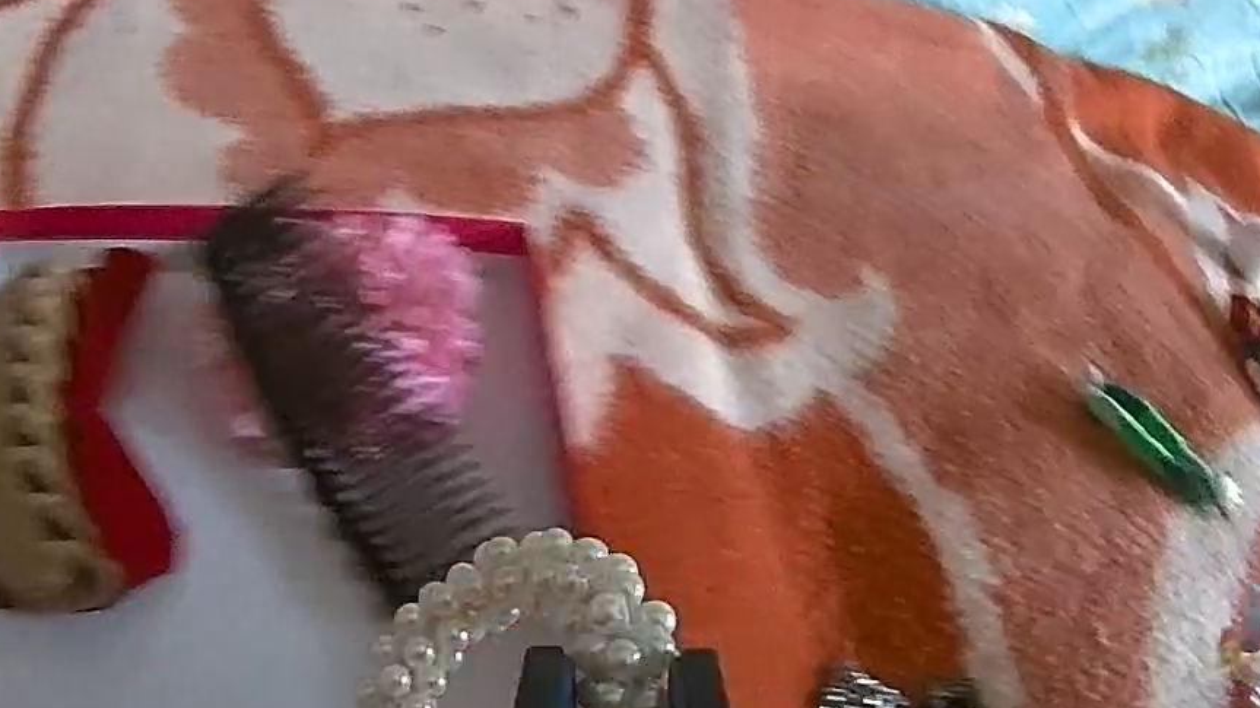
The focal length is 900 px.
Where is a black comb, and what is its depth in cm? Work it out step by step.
Position in the image: (405, 491)
Edges: (278, 430), (390, 359)
Span in the image = sqrt((390 - 278)^2 + (430 - 359)^2) = 133 px
Physical span ≈ 3.9 cm
Depth = focal length * physical span / span in the image = 900 * 3.9 / 133 = 26.4 cm
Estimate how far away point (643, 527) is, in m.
0.290
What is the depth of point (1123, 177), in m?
0.521
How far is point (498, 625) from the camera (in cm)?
13.0
